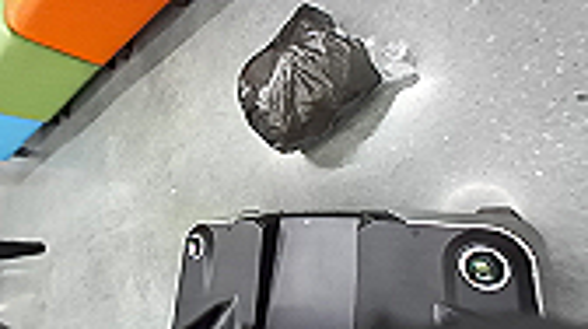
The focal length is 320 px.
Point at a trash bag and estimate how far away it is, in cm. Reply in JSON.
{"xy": [306, 89], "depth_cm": 71.3}
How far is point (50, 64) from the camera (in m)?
1.354
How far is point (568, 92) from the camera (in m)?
0.612
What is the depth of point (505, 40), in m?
0.684
